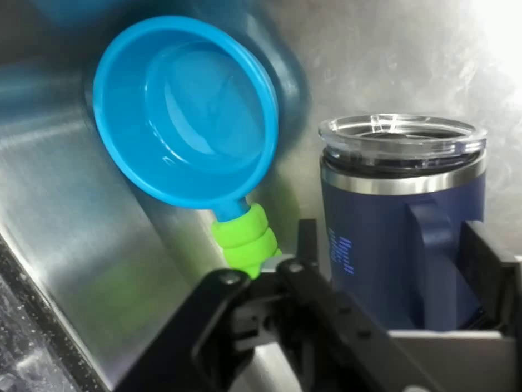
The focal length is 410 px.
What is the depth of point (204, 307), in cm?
10.2
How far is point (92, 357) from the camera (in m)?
0.23
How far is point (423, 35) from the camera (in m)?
0.25
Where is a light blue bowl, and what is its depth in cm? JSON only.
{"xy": [185, 109], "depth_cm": 29.5}
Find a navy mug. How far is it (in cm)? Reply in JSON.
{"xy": [403, 161], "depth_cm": 17.3}
